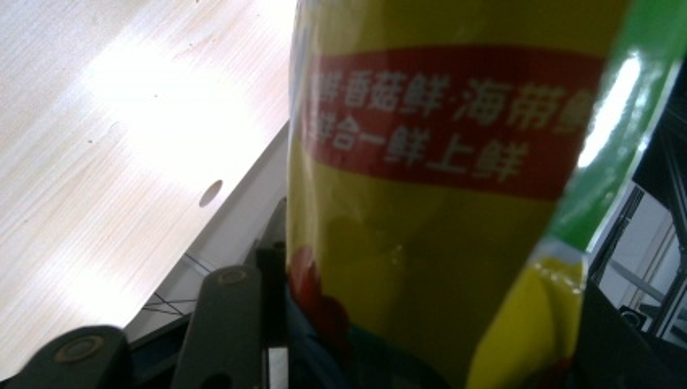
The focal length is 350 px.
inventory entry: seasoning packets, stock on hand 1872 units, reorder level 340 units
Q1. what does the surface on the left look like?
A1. it's a light wood-grain tabletop with bright glare on it.

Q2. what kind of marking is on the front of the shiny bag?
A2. it has pale chinese characters printed on a red band.

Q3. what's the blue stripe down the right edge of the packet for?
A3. the stripe down the right edge is green, not blue, and i can't tell what it's for.

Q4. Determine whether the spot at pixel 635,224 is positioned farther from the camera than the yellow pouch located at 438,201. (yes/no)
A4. yes

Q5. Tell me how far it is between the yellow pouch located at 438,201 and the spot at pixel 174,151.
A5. 35.3 centimetres or so.

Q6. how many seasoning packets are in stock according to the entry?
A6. the entry lists 1872 units in stock.

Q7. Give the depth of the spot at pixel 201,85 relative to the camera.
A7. 32.2 centimetres or so.

